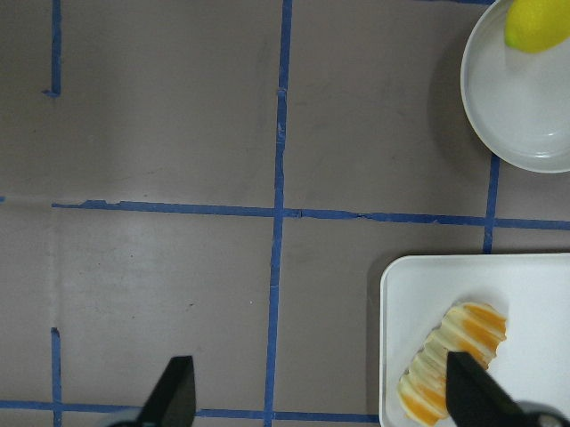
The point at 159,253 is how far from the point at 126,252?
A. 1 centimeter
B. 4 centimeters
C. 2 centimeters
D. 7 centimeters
B.
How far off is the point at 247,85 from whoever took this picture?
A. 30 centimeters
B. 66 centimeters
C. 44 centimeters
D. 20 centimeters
C.
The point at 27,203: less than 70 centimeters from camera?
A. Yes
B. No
A.
